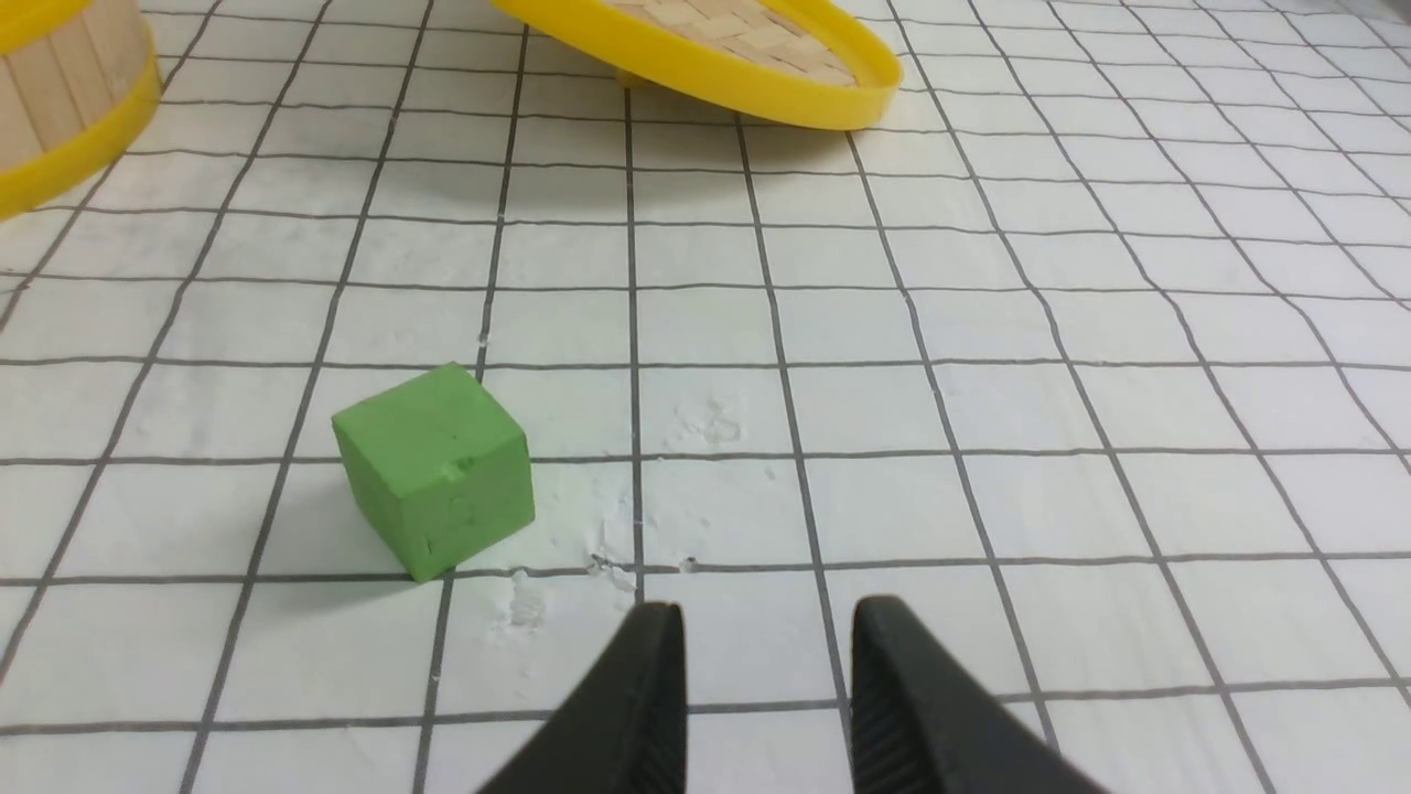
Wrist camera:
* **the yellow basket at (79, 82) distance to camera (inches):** 13.9
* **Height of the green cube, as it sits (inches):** 1.4
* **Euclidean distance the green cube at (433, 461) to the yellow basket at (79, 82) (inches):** 9.3
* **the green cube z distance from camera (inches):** 9.2
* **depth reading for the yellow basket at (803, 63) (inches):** 18.4
